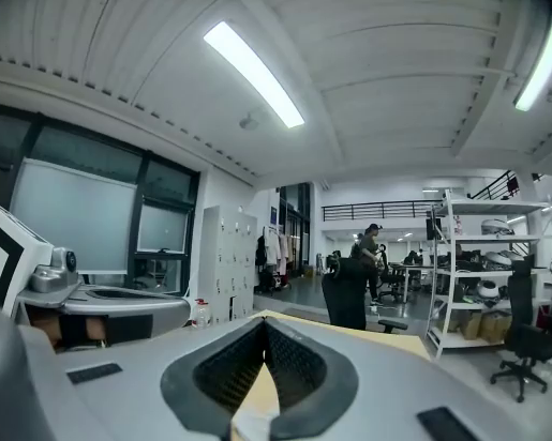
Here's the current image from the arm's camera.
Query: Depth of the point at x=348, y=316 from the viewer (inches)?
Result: 41.1 inches.
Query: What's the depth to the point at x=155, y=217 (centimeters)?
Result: 203.9 centimeters.
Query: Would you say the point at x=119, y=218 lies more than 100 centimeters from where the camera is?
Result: Yes.
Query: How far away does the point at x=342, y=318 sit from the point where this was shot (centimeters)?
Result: 102.0 centimeters.
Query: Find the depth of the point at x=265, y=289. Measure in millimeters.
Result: 3380 millimeters.
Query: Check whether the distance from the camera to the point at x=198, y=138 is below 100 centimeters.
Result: No.
